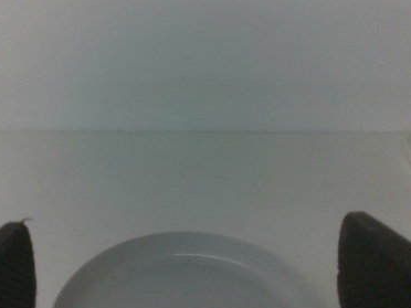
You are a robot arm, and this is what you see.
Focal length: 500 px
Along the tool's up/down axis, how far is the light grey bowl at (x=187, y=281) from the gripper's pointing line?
Down 18.3 cm.
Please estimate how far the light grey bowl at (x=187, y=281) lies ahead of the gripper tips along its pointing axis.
Around 21.4 cm.
